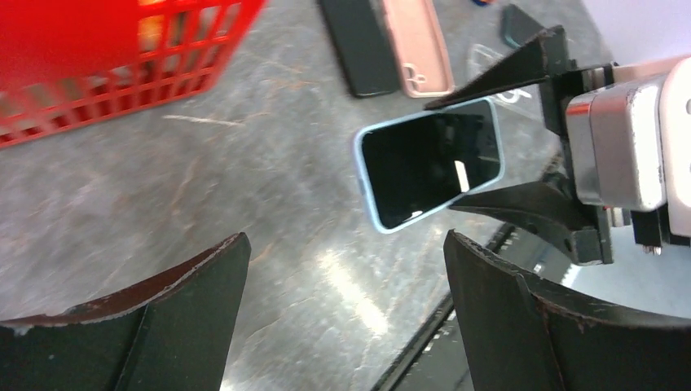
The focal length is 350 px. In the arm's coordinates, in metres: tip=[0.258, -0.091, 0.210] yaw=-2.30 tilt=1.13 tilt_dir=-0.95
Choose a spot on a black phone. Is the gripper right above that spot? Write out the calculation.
Black phone: pixel (428, 154)
Going straight down, the gripper lands at: (259, 256)
Error right in the image ≈ 0.094 m
Error up in the image ≈ 0.070 m
Image right, in the arm's axes = (cos(yaw), sin(yaw)) = (cos(-2.30), sin(-2.30)) = (-0.666, -0.746)
Image up, in the arm's axes = (-sin(yaw), cos(yaw)) = (0.746, -0.666)
Move = error right · image right + error up · image up = 0.094 · (-0.666, -0.746) + 0.070 · (0.746, -0.666) = (-0.010, -0.117) m
Goal = tip + move = (0.258, -0.091) + (-0.010, -0.117) = (0.248, -0.208) m
Distance to move = √((-0.010)² + (-0.117)²) = 0.117 m
Lined up (within 0.02 m)? 0.117 ≥ 0.02, so no
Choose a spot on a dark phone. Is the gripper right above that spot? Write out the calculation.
Dark phone: pixel (358, 38)
Going straight down, the gripper lands at: (259, 256)
Error right in the image ≈ 0.101 m
Error up in the image ≈ 0.254 m
Image right, in the arm's axes = (cos(yaw), sin(yaw)) = (cos(-2.30), sin(-2.30)) = (-0.666, -0.746)
Image up, in the arm's axes = (-sin(yaw), cos(yaw)) = (0.746, -0.666)
Move = error right · image right + error up · image up = 0.101 · (-0.666, -0.746) + 0.254 · (0.746, -0.666) = (0.122, -0.245) m
Goal = tip + move = (0.258, -0.091) + (0.122, -0.245) = (0.380, -0.336) m
Distance to move = √(0.122² + (-0.245)²) = 0.274 m
Lined up (within 0.02 m)? 0.274 ≥ 0.02, so no
